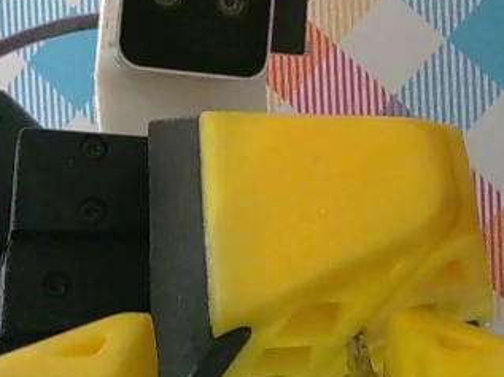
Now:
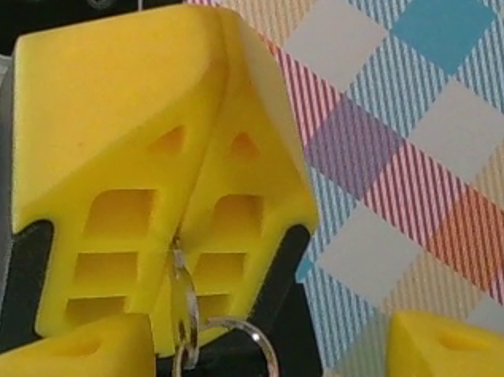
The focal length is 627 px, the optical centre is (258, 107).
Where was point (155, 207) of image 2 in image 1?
moved
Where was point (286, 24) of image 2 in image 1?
[345, 21]
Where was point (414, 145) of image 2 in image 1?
hidden
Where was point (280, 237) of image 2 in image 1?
moved
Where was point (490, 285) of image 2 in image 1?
out of view
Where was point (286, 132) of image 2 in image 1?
moved
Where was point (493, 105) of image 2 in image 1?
out of view
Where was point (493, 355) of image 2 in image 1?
on the gripper
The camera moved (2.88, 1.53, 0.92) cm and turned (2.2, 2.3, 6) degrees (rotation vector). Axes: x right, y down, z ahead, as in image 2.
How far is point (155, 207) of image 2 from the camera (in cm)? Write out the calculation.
In image 1: it moved, so can't triangulate
Estimated depth ≈ 9.4 cm
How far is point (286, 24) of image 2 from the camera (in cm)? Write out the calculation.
In image 1: (345, 21)
Lens distortion: small
With the camera's turn undone = (345, 21) rotated by (-2.2, -2.3, -6) degrees = (311, 38)
Parallax in x = 311 - 286 = 25 px
Pixels from centre = 311 - 258 = 53 px
Depth = (focal length · move right - pixels from centre · move ahead) / parallax = (627 · 2.88 - 53 · 0.92) / 25 = (1805.76 - 48.76) / 25 = 1757 / 25 = 70.3 cm
